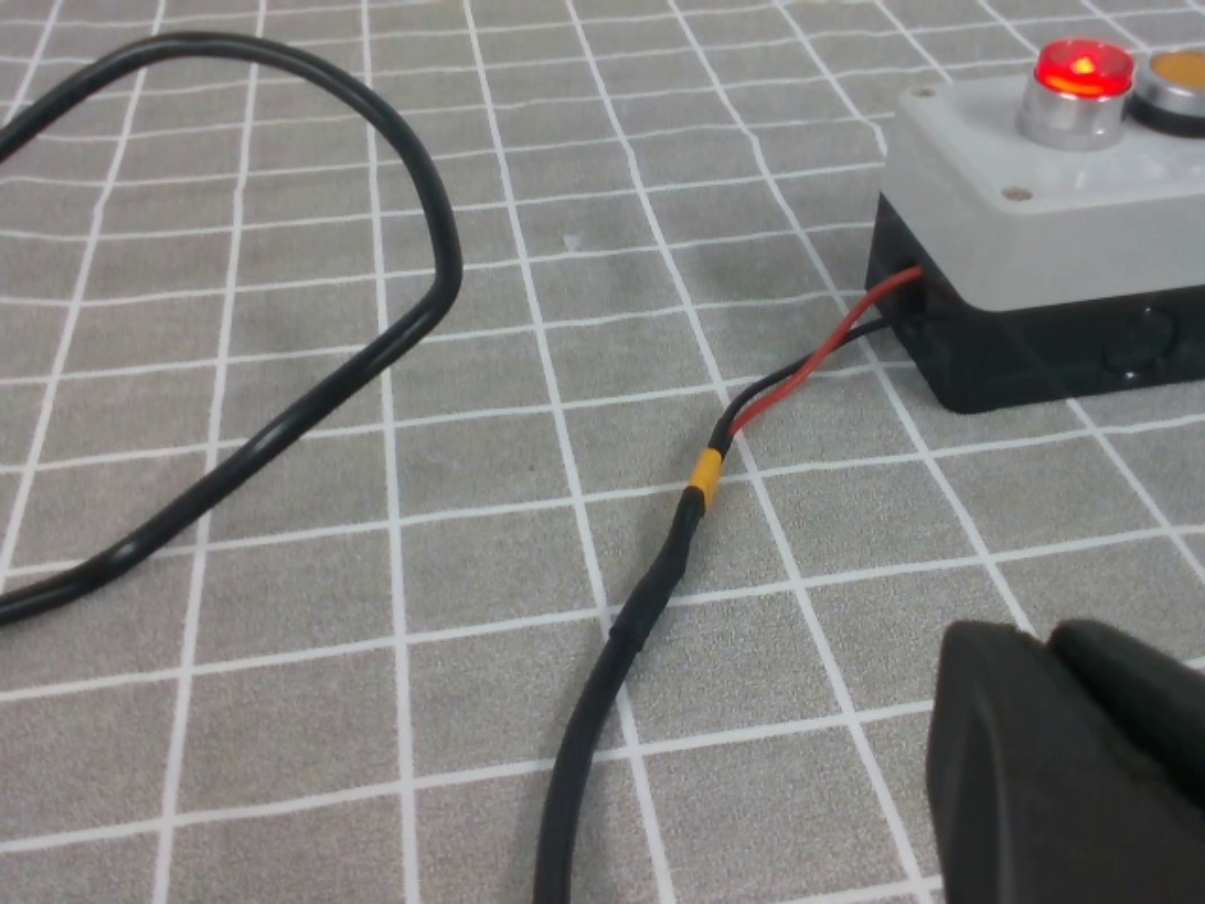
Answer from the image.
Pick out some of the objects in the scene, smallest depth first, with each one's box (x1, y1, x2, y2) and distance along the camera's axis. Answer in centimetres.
- black cable: [533, 486, 706, 904], 26.9 cm
- black cable: [0, 32, 463, 625], 28.1 cm
- black cable: [708, 318, 889, 456], 30.7 cm

